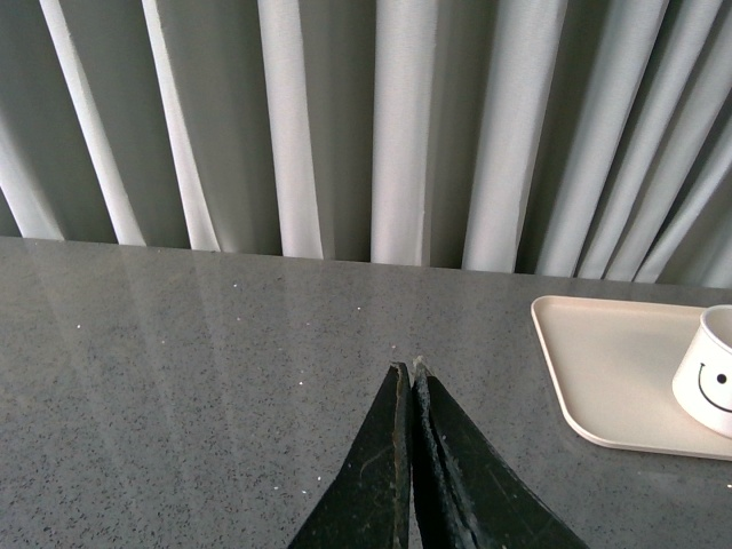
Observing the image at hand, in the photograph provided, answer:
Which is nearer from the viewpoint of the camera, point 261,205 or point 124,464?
point 124,464

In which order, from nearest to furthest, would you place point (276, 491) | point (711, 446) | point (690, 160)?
point (276, 491)
point (711, 446)
point (690, 160)

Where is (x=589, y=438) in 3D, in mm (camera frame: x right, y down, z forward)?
(189, 132, 381)

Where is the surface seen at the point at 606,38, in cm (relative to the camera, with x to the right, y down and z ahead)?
(25.3, -25.4, 47.2)

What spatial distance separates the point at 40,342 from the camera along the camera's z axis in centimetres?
49.2

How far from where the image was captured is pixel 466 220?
0.635 m

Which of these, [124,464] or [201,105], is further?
[201,105]

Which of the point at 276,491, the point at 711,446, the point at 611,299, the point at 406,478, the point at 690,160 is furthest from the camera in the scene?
the point at 611,299

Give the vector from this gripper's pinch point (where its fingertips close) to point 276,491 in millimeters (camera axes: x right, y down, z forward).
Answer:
(-76, 138, 243)

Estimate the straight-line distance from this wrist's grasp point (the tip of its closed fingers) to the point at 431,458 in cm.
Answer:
2.6

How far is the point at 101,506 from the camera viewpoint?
331 mm

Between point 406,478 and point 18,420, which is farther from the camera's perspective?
point 18,420

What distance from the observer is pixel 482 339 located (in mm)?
511

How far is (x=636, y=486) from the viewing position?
356 mm

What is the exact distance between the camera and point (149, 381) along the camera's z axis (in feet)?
1.448

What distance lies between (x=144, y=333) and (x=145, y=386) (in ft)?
0.293

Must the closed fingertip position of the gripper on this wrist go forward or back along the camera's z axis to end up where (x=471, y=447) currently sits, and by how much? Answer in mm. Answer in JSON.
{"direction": "back", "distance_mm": 29}

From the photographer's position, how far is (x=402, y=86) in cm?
50.3

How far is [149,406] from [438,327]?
31.0 cm

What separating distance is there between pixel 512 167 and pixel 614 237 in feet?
0.549

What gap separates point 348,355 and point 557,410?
210 millimetres

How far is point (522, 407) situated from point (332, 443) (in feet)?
0.586

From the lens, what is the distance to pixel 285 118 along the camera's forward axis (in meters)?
0.539

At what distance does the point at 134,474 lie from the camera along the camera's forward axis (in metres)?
0.354

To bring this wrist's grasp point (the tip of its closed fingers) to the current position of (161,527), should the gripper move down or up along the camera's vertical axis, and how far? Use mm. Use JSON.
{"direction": "down", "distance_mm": 153}

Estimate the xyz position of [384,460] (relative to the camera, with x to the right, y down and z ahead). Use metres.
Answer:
(0.003, 0.027, 0.069)

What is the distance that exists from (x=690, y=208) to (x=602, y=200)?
0.102m
